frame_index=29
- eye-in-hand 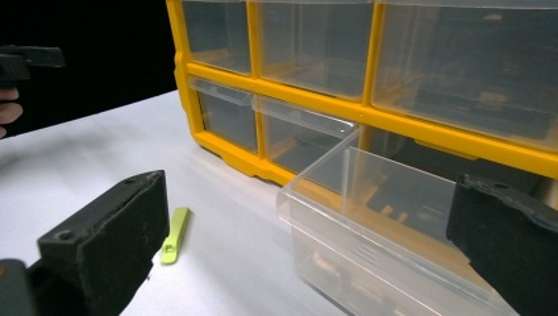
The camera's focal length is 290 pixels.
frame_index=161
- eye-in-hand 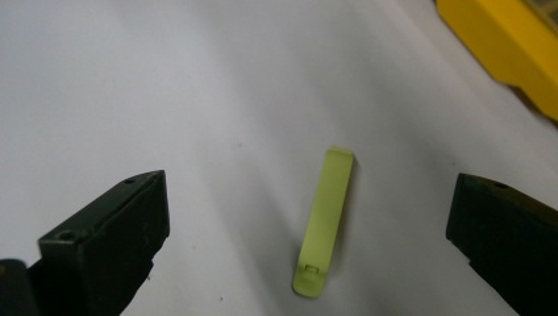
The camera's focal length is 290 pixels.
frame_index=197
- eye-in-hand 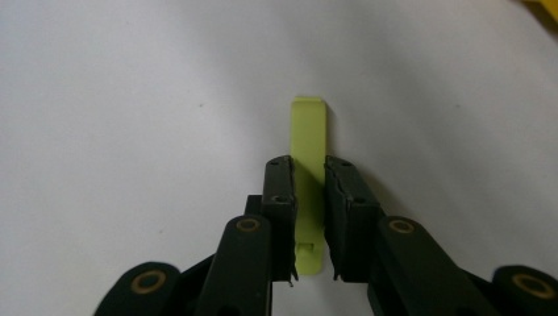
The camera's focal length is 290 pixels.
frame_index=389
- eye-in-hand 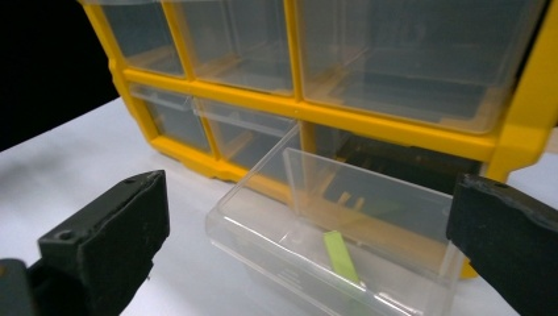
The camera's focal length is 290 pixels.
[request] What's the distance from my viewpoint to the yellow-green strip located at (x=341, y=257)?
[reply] 20cm
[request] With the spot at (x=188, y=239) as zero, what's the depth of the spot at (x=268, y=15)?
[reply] -9cm
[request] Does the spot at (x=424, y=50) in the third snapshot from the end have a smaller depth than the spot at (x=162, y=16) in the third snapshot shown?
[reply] No
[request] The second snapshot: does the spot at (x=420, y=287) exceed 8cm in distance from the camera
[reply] Yes
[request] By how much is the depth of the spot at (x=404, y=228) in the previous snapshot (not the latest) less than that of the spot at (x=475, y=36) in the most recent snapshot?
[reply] 6cm
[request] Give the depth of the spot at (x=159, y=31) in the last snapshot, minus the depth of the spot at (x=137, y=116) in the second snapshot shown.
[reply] 10cm
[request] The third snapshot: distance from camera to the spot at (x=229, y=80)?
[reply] 12cm
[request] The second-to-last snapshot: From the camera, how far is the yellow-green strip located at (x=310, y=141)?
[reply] 9cm
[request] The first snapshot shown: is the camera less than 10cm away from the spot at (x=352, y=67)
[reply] No
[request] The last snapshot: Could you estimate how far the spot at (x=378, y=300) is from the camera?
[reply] 11cm
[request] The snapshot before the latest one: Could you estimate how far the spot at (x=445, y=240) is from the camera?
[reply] 11cm
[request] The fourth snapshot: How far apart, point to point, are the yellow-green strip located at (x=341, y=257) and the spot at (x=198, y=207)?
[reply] 17cm
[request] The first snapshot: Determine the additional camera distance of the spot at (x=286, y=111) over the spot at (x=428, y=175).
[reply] 9cm
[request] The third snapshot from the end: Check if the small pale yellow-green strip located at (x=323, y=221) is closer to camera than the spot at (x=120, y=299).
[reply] No
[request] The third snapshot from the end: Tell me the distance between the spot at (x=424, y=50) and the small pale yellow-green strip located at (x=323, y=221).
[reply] 11cm
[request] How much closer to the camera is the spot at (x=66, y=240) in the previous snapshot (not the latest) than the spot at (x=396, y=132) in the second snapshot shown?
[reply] 2cm
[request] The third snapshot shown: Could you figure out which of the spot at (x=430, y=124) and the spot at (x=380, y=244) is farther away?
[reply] The spot at (x=430, y=124)
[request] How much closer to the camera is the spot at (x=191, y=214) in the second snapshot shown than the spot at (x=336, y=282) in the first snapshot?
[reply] 4cm
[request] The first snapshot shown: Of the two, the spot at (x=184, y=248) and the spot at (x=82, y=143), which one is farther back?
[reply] The spot at (x=82, y=143)
